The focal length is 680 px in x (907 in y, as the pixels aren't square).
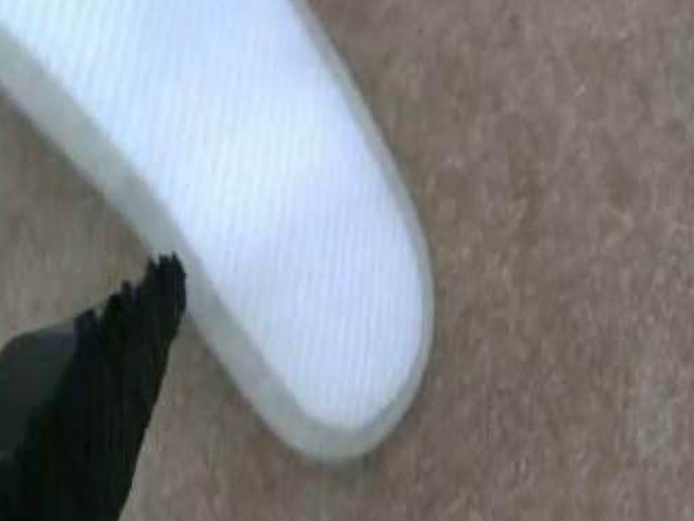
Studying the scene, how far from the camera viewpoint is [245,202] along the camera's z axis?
0.21 metres

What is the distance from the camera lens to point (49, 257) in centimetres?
23.4

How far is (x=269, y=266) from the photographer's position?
0.689ft

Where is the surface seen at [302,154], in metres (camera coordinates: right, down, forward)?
(-0.013, -0.025, 0.217)

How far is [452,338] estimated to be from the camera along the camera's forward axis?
259 mm

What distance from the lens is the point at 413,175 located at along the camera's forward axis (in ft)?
0.86

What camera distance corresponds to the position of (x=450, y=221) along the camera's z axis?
264mm

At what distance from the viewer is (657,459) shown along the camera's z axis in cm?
26.9

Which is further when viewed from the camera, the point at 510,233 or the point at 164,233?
the point at 510,233

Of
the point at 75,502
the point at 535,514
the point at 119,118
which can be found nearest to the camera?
the point at 75,502

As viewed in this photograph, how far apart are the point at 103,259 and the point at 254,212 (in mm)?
61

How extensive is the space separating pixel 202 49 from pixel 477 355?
131 mm

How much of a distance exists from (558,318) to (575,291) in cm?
1.2

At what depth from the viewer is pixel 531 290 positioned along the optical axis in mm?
267

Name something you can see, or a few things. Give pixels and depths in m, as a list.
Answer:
- slipper [198, 132]: 0.207 m

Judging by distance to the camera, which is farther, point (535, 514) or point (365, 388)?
point (535, 514)

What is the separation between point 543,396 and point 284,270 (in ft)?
0.39

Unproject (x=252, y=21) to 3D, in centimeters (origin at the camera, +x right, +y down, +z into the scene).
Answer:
(-3.0, -5.7, 22.1)
